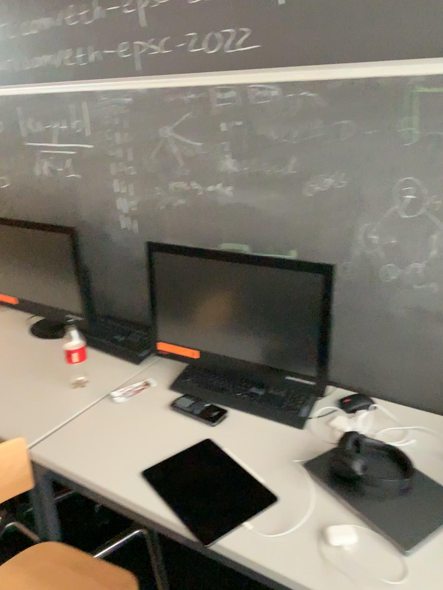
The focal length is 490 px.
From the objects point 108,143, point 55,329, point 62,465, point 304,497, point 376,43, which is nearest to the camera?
point 304,497

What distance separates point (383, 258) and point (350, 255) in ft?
0.30

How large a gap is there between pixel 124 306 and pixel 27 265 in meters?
0.40

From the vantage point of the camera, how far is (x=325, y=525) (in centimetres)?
104

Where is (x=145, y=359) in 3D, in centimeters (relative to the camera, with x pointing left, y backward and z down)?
(26, -173, 25)

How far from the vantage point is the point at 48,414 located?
56.7 inches

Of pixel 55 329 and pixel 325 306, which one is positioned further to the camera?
pixel 55 329

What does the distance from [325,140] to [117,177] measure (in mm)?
805

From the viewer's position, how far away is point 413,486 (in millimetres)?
1132

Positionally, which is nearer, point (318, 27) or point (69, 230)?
point (318, 27)

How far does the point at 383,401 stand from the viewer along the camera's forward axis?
4.90 feet

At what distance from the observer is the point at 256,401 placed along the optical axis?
147 centimetres

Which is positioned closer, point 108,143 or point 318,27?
point 318,27

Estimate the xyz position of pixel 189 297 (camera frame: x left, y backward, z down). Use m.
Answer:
(0.10, -1.49, 0.03)

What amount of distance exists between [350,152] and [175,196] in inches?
24.6

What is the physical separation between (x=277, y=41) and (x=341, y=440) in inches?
44.8

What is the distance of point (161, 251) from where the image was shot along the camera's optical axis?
1.55 meters

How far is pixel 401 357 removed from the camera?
1434mm

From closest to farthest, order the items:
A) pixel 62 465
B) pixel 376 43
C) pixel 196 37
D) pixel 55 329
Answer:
1. pixel 62 465
2. pixel 376 43
3. pixel 196 37
4. pixel 55 329

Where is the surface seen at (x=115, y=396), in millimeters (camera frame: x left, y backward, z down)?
(325, -1515, 333)

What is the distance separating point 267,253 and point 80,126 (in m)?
0.88

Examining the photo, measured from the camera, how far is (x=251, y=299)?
140cm

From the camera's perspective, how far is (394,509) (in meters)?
1.06
